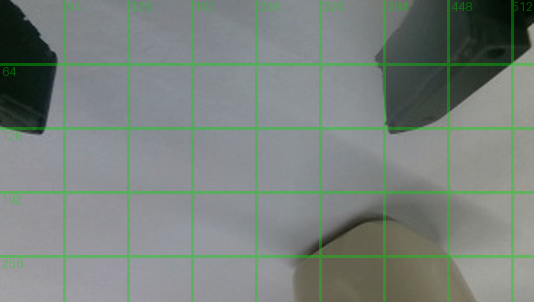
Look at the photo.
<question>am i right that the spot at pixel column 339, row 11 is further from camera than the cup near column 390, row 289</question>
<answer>No</answer>
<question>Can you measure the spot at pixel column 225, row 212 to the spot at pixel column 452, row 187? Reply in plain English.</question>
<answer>Looks like 5 inches.</answer>
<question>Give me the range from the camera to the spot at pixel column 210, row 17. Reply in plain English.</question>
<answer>Roughly 5 inches.</answer>
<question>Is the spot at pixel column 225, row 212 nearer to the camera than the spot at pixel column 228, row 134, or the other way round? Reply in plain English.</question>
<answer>The spot at pixel column 228, row 134 is the nearer one.</answer>
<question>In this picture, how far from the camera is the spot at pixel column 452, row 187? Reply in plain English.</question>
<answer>8 inches or so.</answer>
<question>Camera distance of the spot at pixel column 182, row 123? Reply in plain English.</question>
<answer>Depth: 6 inches.</answer>
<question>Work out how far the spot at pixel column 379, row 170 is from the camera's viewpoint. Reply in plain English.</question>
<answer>The depth is 7 inches.</answer>
